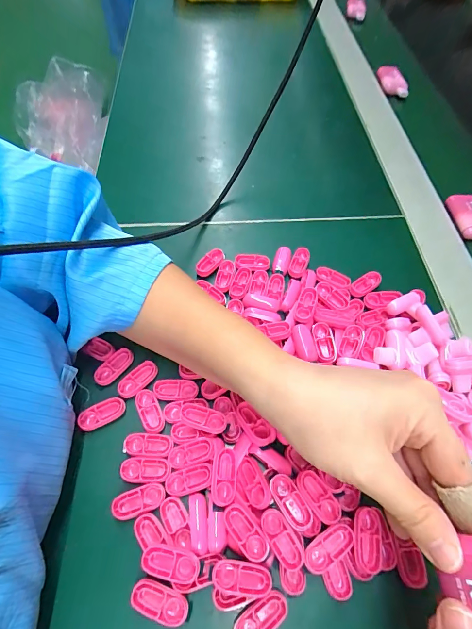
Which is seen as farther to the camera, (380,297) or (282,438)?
(380,297)

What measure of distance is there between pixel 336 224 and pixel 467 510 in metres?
0.294

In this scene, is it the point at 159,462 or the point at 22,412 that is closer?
the point at 22,412

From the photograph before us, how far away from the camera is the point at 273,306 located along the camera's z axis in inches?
11.75

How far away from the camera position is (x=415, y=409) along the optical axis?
15.7cm

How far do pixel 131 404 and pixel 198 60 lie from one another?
2.123ft

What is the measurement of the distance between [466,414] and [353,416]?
0.121 metres

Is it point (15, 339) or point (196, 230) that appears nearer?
point (15, 339)

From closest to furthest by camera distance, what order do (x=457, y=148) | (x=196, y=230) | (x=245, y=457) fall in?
(x=245, y=457) → (x=196, y=230) → (x=457, y=148)

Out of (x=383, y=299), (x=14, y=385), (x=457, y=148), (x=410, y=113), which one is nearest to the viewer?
(x=14, y=385)

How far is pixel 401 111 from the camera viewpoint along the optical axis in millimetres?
570

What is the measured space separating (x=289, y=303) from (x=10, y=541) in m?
0.242

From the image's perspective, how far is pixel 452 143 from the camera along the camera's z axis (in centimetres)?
65.7

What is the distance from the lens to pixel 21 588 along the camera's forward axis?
0.555 ft

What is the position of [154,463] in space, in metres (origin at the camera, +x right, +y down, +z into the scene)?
(-0.057, 0.105, 0.238)

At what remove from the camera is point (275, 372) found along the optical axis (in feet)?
0.597

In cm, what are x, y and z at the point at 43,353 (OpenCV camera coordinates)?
(-11.8, 2.4, 20.7)

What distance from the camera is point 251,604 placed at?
198 mm

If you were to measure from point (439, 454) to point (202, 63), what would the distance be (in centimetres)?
69.2

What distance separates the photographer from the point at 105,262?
0.760ft

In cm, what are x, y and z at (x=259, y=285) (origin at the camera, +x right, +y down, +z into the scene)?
(2.2, -2.7, 31.8)

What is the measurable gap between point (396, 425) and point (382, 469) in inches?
0.82

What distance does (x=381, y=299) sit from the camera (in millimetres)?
309
